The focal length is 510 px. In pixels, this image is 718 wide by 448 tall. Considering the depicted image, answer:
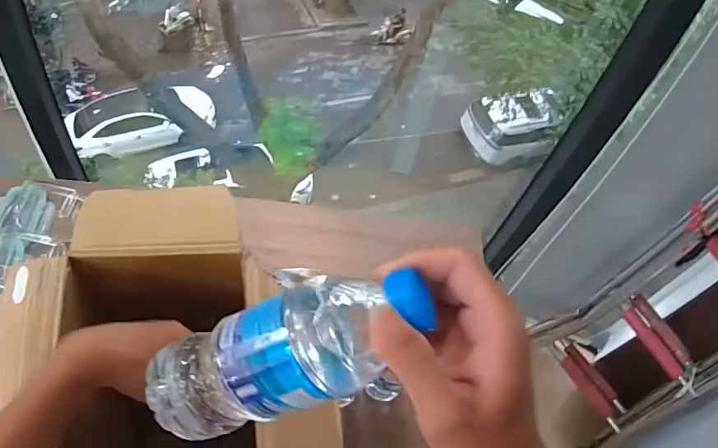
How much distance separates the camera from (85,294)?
1.383 feet

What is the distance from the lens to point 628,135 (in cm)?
89.9

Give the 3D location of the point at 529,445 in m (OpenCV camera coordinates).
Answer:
(0.089, 0.113, 0.232)

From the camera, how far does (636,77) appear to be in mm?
848

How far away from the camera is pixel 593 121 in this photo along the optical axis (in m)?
0.982

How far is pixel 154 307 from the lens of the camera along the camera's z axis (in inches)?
19.04

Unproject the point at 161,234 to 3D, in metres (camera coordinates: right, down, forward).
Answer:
(-0.177, 0.008, 0.430)

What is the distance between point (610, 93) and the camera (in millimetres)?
925

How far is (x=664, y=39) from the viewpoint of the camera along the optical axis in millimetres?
752

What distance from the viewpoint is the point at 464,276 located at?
235 millimetres

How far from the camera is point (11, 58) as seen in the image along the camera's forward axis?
68.3cm

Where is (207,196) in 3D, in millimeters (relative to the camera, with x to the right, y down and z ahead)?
(-140, -26, 456)
